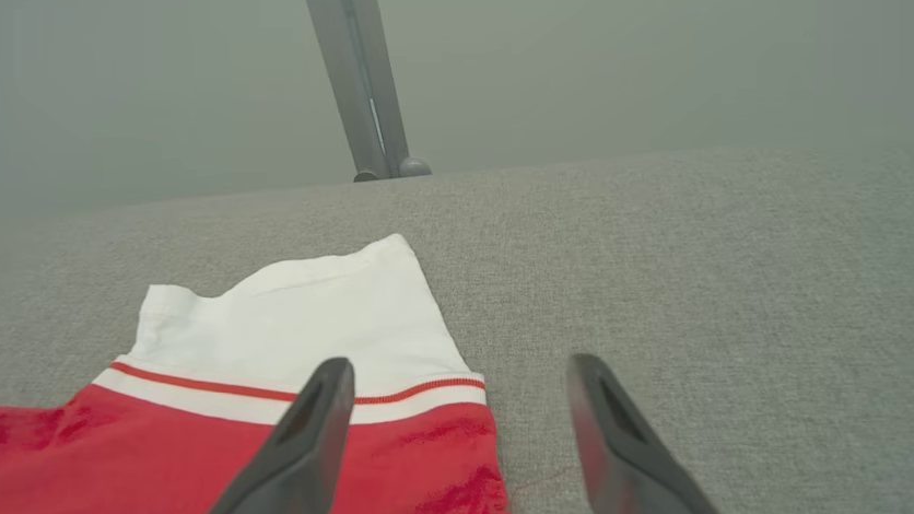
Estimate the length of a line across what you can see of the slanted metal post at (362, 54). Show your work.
Real size ~ 6.7 cm
Edge pixels: (324, 66), (386, 48)
Size in pixels = sqrt((386 - 324)**2 + (66 - 48)**2) = 65 px
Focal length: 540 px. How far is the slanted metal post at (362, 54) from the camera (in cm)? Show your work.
Depth = focal length * real size / size in pixels = 540 * 6.7 / 65 = 55.7 cm
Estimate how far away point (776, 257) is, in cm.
24.1
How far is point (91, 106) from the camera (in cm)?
60.9
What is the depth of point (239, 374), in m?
0.229
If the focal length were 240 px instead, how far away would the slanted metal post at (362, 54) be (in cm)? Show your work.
Depth = focal length * real size / size in pixels = 240 * 6.7 / 65 = 24.7 cm
